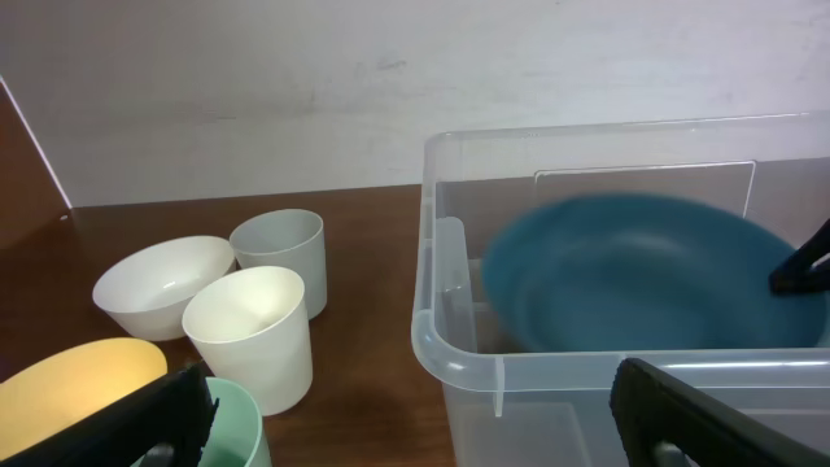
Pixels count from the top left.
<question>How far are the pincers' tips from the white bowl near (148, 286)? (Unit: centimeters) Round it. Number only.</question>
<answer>40</answer>
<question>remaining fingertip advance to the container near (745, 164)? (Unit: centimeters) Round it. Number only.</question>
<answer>28</answer>
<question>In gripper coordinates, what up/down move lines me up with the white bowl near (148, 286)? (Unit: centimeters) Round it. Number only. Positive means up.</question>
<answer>-15</answer>
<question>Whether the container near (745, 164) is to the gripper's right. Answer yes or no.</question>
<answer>yes</answer>
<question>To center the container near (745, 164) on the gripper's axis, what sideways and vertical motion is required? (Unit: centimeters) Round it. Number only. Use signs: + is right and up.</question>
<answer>28, -3</answer>
